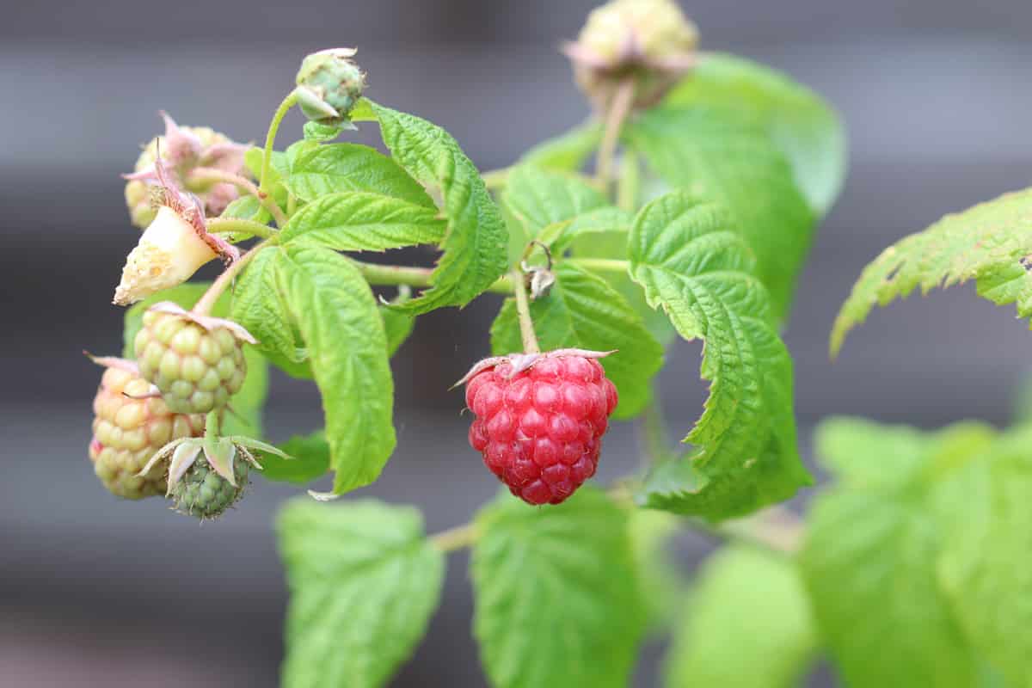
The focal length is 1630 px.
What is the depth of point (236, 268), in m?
0.216
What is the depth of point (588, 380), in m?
0.217
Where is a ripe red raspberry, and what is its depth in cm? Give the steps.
Pixel: (540, 420)
Endpoints: (537, 503), (542, 355)
Apparent size = sqrt((542 - 537)^2 + (503 - 355)^2) = 148 px
Real size ≈ 2.0 cm
Distance = focal length * real size / apparent size = 1630 * 2.0 / 148 = 22.0 cm
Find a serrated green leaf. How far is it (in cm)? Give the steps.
Pixel: (732, 360)
Endpoints: (682, 193), (750, 508)
Apparent size = sqrt((750 - 682)^2 + (508 - 193)^2) = 322 px
Real size ≈ 4.6 cm
Distance = focal length * real size / apparent size = 1630 * 4.6 / 322 = 23.3 cm
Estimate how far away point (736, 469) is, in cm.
22.9
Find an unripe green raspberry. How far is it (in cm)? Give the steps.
Pixel: (133, 433)
Endpoints: (128, 361), (138, 498)
Apparent size = sqrt((138 - 128)^2 + (498 - 361)^2) = 137 px
Real size ≈ 1.9 cm
Distance = focal length * real size / apparent size = 1630 * 1.9 / 137 = 22.6 cm
